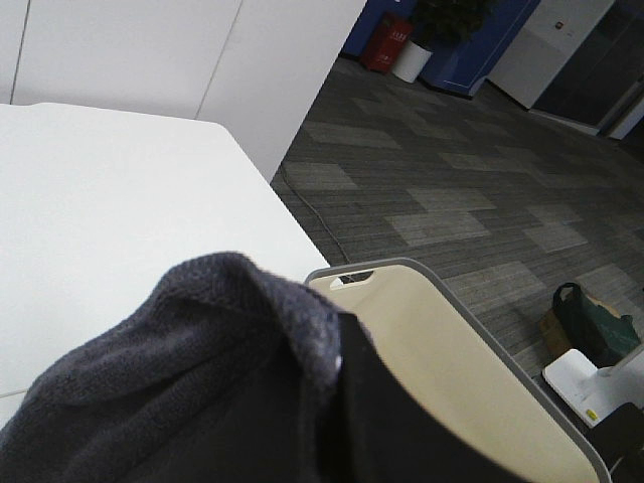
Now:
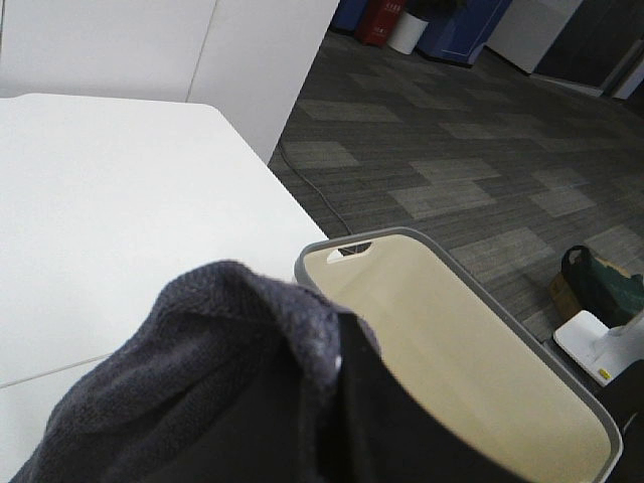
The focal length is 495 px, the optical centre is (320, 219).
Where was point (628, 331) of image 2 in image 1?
[617, 372]
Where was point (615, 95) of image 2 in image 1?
[611, 134]
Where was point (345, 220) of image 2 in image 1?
[341, 244]
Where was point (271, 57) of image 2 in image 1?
[280, 81]
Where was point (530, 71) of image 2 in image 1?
[529, 107]
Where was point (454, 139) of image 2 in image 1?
[452, 169]
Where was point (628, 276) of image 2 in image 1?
[618, 316]
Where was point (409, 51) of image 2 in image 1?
[412, 80]
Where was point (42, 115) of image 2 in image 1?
[55, 124]
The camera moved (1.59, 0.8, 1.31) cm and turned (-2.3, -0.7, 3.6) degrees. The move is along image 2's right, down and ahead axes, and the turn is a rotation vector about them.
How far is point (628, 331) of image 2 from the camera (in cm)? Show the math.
Match in image 1: (617, 372)
Lens distortion: small
Corrected for the turn = (617, 372) rotated by (2.3, 0.7, -3.6) degrees = (630, 333)
Disparity in x = 630 - 628 = 2 px, too small to triangulate
Depth ≈ 220.3 cm
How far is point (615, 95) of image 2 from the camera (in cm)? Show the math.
Match in image 1: (611, 134)
Lens distortion: small
Corrected for the turn = (611, 134) rotated by (2.3, 0.7, -3.6) degrees = (615, 94)
Disparity in y = 94 - 95 = -1 px, too small to triangulate
Depth ≈ 789.2 cm
